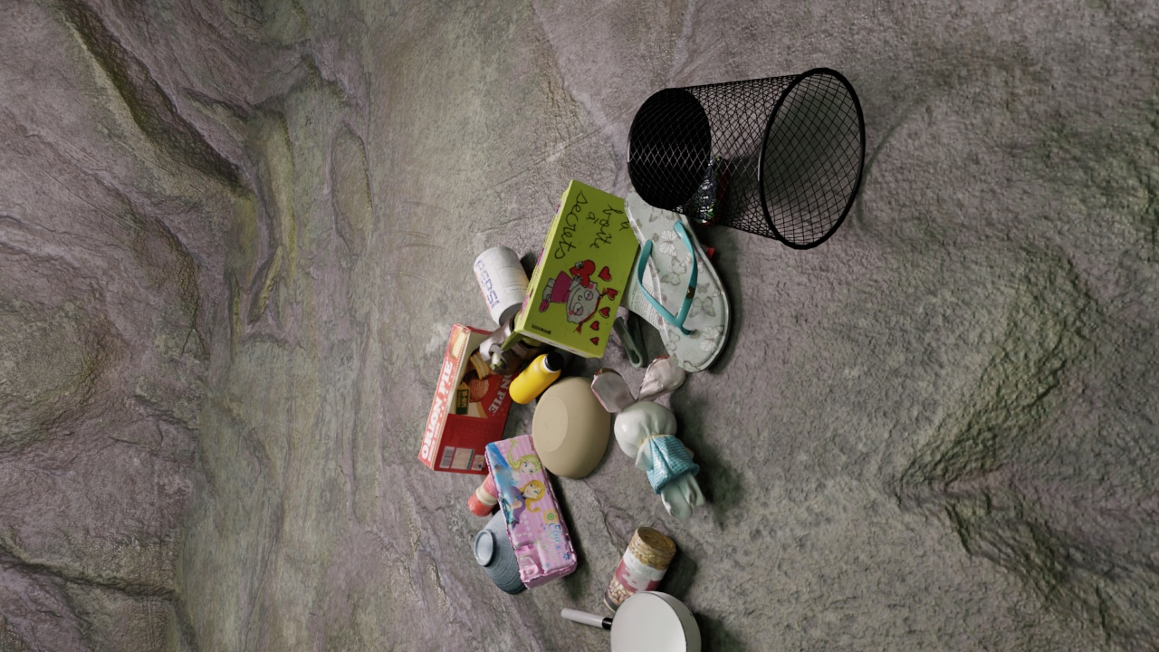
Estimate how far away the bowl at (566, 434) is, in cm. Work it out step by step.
Opposite edges: (572, 376), (572, 479)
Physical size ≈ 15.0 cm
Apparent size = 479 - 376 = 103 px
Focal length ≈ 830 px
Depth = focal length × physical size / apparent size = 830 × 15.0 / 103 = 120.9 cm
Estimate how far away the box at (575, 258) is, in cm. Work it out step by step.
Opposite edges: (612, 194), (555, 347)
Physical size ≈ 22.5 cm
Apparent size = √((612 - 555)² + (347 - 194)²) = 163 px
Depth = focal length × physical size / apparent size = 830 × 22.5 / 163 = 114.6 cm
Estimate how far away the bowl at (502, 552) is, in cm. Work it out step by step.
Opposite edges: (493, 515), (517, 594)
Physical size ≈ 12.8 cm
Apparent size = √((517 - 493)² + (594 - 515)²) = 83 px
Depth = focal length × physical size / apparent size = 830 × 12.8 / 83 = 128.0 cm
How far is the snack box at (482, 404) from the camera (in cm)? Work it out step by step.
Opposite edges: (487, 330), (449, 472)
Physical size ≈ 24.0 cm
Apparent size = √((487 - 449)² + (472 - 330)²) = 147 px
Depth = focal length × physical size / apparent size = 830 × 24.0 / 147 = 135.5 cm
